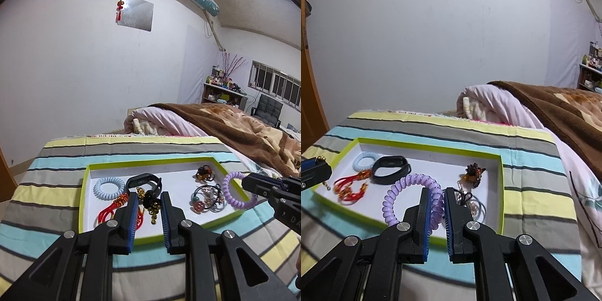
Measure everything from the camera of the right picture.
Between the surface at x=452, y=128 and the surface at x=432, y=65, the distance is 39.0 in.
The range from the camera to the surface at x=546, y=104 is 21.2 in.
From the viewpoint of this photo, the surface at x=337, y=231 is 7.0 in away.
